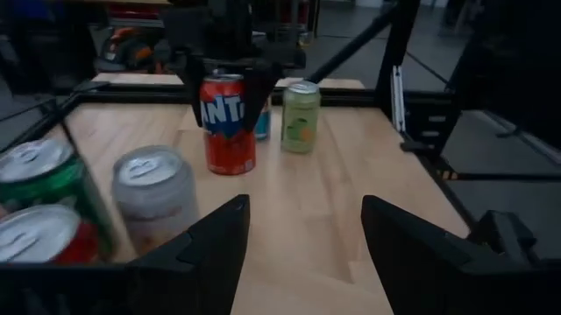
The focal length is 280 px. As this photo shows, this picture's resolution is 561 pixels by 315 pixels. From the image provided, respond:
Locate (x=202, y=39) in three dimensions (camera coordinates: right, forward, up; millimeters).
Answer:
(-82, 293, 125)

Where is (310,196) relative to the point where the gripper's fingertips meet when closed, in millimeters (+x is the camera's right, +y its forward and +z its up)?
(35, 344, -39)

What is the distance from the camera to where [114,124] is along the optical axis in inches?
23.77

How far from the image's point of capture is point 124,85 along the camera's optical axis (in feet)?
2.352

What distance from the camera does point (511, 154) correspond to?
2233 millimetres

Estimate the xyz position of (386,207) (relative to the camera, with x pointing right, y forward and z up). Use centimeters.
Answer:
(3.4, 9.2, -1.6)

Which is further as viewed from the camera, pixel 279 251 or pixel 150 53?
pixel 150 53

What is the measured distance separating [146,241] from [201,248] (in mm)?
202

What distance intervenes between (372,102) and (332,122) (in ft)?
0.489

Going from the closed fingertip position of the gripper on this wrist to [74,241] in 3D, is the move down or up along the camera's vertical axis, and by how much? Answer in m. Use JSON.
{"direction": "down", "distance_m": 0.032}

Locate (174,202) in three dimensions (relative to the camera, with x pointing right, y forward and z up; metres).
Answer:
(-0.092, 0.243, -0.036)

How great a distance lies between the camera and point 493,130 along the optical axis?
8.340 ft

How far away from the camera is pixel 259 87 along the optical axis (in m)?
0.321

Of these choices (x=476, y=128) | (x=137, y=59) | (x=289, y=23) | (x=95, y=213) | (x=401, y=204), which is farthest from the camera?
(x=289, y=23)

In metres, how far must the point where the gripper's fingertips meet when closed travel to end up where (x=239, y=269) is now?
0.034

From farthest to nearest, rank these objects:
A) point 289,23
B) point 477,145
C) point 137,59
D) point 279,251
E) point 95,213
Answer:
point 289,23 → point 477,145 → point 137,59 → point 279,251 → point 95,213

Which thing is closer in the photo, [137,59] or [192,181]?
[192,181]

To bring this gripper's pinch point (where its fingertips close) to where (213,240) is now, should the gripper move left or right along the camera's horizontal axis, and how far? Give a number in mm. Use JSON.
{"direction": "left", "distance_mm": 27}

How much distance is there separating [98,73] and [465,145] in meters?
2.956

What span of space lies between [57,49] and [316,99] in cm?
295.7

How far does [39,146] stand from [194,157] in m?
0.291

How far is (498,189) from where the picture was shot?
6.191 ft

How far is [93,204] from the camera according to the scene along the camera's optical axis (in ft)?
0.845

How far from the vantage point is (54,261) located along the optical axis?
0.539 feet

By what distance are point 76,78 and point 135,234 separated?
10.175ft

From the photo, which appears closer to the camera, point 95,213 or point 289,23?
point 95,213

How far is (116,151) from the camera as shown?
0.526 m
